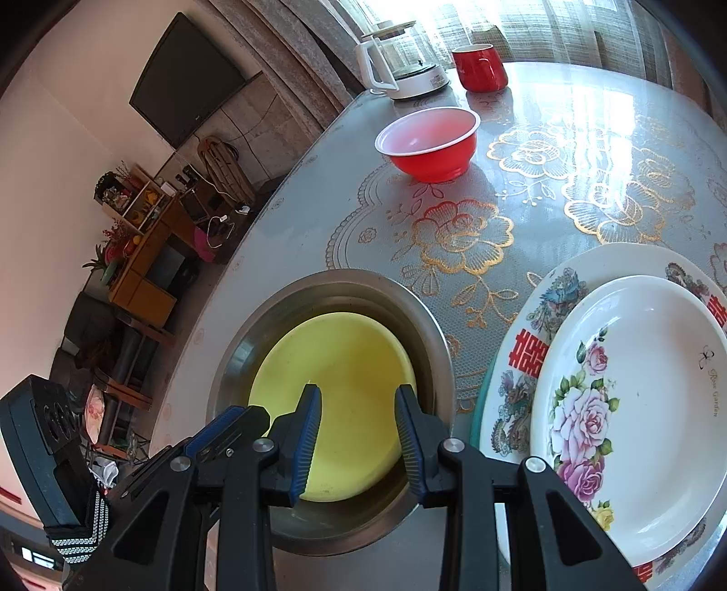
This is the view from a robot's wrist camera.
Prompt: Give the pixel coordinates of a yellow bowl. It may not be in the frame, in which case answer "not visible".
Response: (345,364)

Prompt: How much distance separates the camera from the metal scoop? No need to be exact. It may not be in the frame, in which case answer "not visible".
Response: not visible

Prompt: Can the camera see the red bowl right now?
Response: Yes.

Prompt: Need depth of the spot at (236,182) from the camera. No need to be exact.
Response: 155cm.

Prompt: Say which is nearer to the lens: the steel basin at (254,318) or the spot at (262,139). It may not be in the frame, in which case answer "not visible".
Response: The steel basin at (254,318).

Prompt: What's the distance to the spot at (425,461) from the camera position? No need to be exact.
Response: 7cm.

